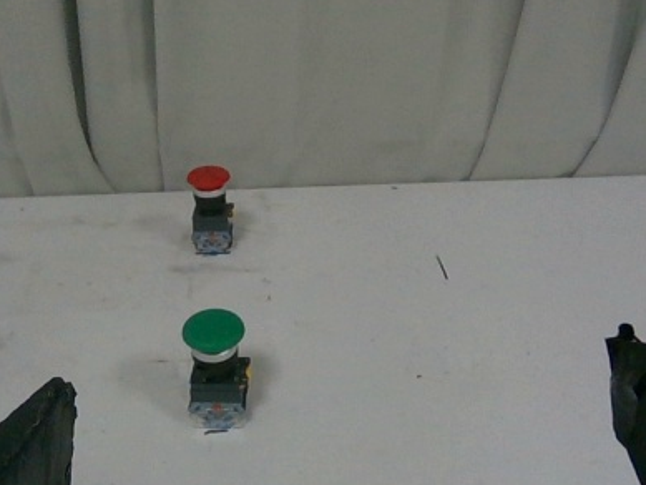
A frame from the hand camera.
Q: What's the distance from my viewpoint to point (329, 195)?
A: Point (329, 195) sits about 71.4 cm away.
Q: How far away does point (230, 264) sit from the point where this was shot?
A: Maybe 59.6 cm.
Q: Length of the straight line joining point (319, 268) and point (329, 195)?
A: They're about 13.8 cm apart.
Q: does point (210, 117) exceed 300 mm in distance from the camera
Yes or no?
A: yes
